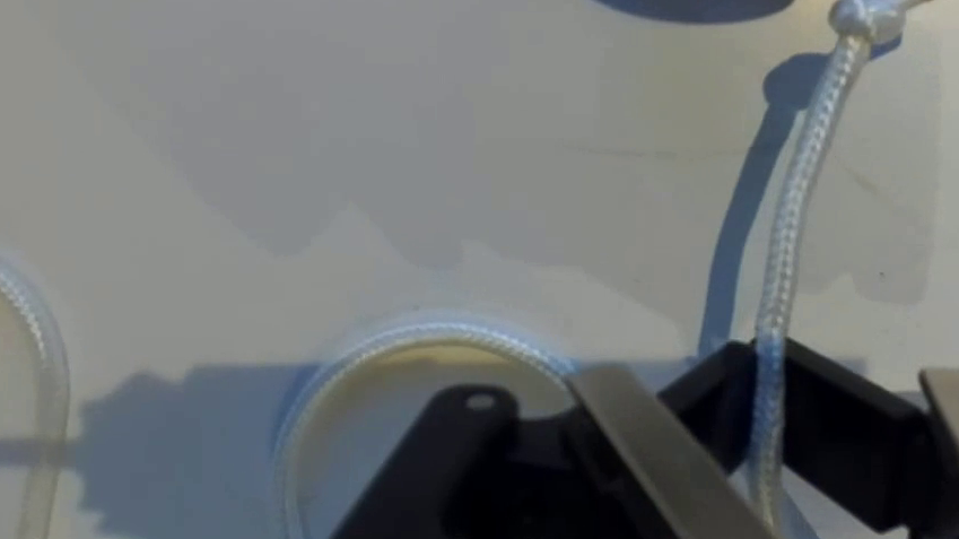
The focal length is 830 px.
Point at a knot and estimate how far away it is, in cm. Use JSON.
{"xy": [868, 14], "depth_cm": 15.9}
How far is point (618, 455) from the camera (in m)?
0.103
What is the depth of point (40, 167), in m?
0.192
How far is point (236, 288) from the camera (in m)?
0.191
